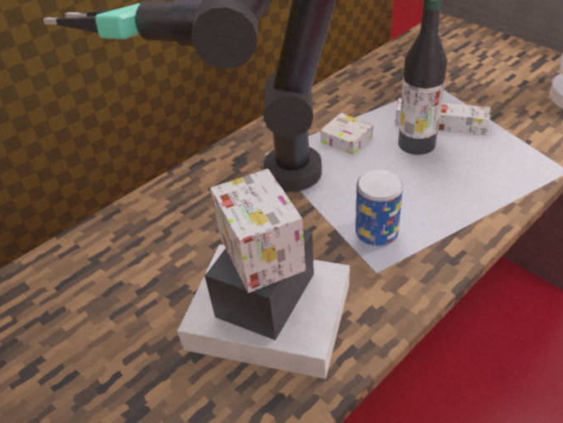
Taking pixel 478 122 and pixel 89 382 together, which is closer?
pixel 89 382

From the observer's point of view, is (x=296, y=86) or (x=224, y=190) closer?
(x=224, y=190)

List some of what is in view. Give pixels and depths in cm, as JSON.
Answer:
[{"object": "can", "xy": [378, 207], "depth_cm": 88.6}, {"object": "bottle", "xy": [423, 86], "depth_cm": 101.3}, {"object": "box", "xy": [260, 229], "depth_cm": 66.7}]

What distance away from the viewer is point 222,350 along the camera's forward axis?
0.81 meters

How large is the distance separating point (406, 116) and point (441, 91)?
77 mm

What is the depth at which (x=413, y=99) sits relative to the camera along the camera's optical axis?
103.9 centimetres

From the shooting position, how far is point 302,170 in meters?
1.05

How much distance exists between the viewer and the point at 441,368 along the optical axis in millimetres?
1594

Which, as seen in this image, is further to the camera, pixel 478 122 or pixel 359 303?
pixel 478 122

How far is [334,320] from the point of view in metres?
0.79

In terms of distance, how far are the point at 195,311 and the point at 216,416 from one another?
0.483ft

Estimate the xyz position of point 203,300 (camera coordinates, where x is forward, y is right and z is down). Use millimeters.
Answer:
(835, -113, 129)

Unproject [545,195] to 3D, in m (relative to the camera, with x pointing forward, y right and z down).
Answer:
(1.012, 0.475, -0.029)

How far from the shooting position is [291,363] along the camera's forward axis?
0.78 metres

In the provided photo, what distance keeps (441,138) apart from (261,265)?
61.1cm

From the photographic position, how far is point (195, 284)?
92.2 cm

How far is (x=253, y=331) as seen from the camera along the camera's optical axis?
0.79 meters

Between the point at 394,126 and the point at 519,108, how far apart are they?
27.9cm
